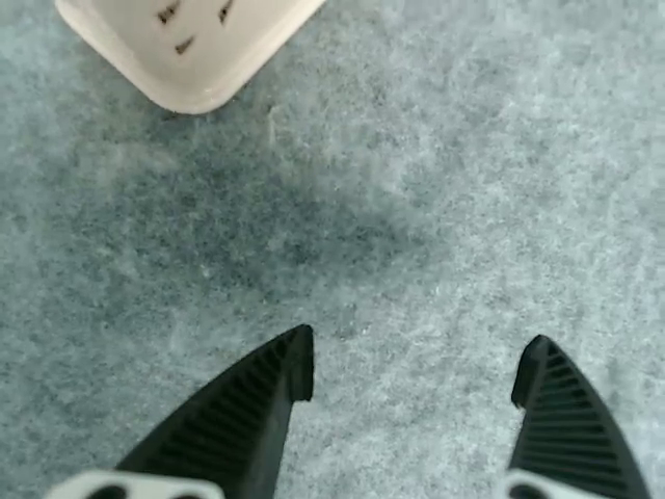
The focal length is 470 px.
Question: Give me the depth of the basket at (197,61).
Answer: 14.2 centimeters

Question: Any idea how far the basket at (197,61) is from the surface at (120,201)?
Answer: 5.3 centimeters

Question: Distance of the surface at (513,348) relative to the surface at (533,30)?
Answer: 11.4 centimeters

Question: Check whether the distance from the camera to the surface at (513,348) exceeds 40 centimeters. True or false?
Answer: False

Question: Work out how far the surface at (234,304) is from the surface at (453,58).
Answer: 11.6 centimeters

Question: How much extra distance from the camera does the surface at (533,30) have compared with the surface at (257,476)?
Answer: 9.1 centimeters

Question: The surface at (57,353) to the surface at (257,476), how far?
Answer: 10.7 centimeters

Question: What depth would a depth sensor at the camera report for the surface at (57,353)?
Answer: 15.3 centimeters

